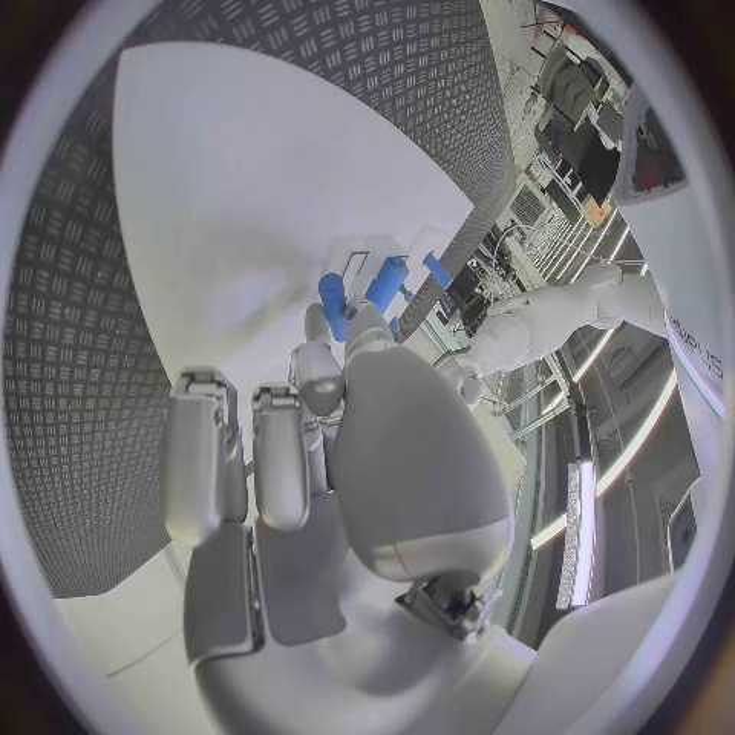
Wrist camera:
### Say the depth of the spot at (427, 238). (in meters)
Approx. 0.217 meters

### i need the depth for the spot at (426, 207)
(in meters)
Approx. 0.167 meters

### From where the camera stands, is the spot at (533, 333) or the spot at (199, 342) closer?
The spot at (199, 342)

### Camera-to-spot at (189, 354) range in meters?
Approx. 0.091 meters

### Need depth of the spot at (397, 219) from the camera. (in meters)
Approx. 0.150 meters

